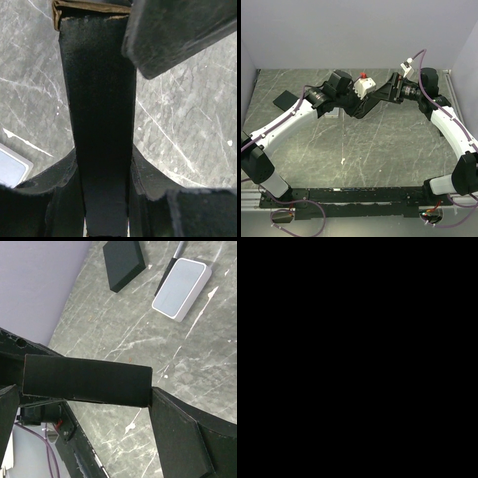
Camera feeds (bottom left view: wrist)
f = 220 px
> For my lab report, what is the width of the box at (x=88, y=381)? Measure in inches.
1.0
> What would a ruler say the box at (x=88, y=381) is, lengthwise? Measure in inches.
3.1
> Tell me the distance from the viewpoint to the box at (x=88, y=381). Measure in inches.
5.4
